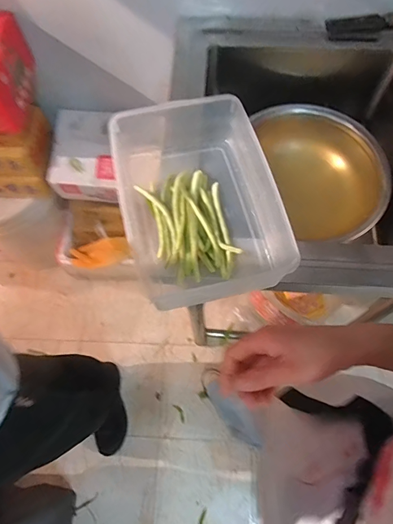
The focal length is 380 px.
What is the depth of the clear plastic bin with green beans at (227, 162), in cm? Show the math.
Opposite edges: (177, 101), (223, 298)
True size ~ 32.5 cm
Apparent size = sqrt((223 - 177)**2 + (298 - 101)**2) = 202 px
Distance from the camera = focal length * true size / apparent size = 380 * 32.5 / 202 = 61.1 cm
